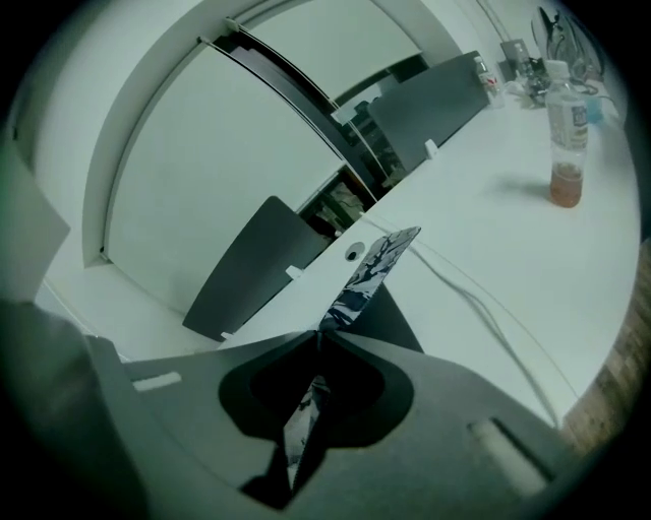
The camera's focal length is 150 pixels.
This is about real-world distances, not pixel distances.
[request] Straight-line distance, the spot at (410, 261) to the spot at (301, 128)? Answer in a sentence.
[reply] The real-world distance between the spot at (410, 261) and the spot at (301, 128) is approximately 562 millimetres.
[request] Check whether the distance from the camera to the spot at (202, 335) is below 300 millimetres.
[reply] No.
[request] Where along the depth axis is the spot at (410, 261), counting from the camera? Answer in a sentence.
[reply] In this image, the depth of the spot at (410, 261) is roughly 289 millimetres.
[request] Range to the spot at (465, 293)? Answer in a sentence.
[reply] The estimated depth of the spot at (465, 293) from the camera is 179 millimetres.
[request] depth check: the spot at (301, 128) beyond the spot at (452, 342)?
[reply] Yes.
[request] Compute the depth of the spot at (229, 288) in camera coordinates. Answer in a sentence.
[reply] From where the picture was taken, the spot at (229, 288) is about 492 millimetres away.
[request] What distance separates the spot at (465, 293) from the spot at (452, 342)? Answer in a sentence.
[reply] The direct distance between the spot at (465, 293) and the spot at (452, 342) works out to 76 millimetres.
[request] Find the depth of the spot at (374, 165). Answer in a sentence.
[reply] The camera sees the spot at (374, 165) at a depth of 615 millimetres.
